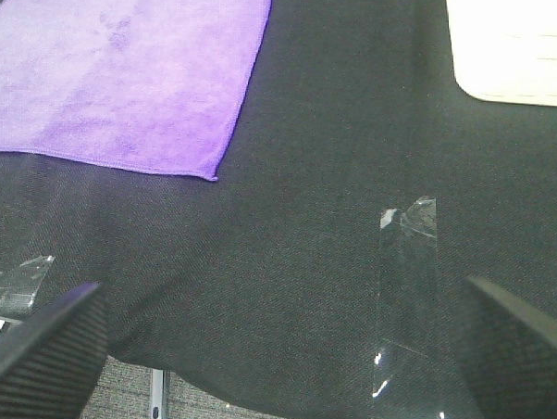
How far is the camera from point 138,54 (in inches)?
18.95

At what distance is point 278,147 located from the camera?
1.364 ft

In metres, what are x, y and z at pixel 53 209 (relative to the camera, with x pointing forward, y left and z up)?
(0.386, 0.186, 0.000)

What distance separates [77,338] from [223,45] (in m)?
0.432

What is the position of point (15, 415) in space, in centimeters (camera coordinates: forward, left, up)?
(8.2, 4.6, -3.6)

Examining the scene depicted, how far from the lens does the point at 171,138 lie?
16.69 inches

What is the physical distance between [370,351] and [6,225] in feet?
0.986

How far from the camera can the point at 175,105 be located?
44.6 cm

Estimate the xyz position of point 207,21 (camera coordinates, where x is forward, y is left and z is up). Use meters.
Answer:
(0.507, 0.078, 0.207)

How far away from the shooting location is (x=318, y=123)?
0.429 meters

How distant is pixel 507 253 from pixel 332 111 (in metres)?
0.194

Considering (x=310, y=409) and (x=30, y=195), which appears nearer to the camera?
(x=310, y=409)

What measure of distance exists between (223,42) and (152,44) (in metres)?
0.075

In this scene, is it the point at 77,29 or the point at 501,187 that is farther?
the point at 77,29

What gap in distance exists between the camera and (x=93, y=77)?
0.465 metres

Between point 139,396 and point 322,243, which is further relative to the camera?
point 139,396

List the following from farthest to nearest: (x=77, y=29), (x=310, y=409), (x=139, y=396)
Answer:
(x=139, y=396) → (x=77, y=29) → (x=310, y=409)

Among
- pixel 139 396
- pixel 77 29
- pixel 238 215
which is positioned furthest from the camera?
pixel 139 396

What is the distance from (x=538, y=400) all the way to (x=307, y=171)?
32.1cm

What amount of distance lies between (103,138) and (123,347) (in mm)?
196

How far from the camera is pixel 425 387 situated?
31.0 centimetres

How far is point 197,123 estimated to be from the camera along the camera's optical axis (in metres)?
0.432

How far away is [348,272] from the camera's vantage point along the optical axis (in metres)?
0.352
